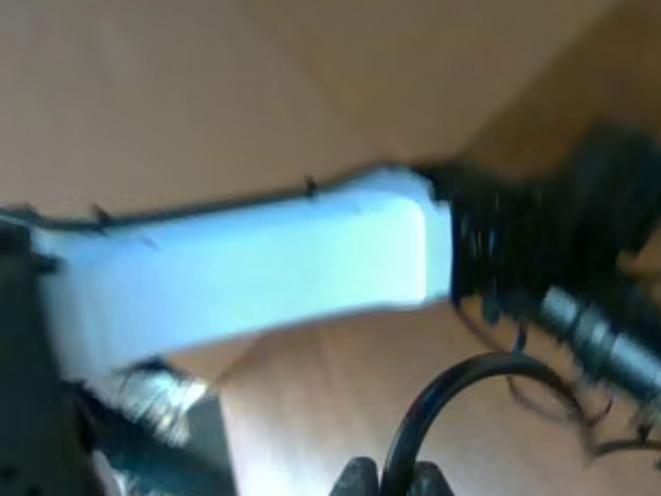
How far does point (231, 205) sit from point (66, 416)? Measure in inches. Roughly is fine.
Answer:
4 in
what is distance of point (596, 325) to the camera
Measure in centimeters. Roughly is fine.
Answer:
37 cm
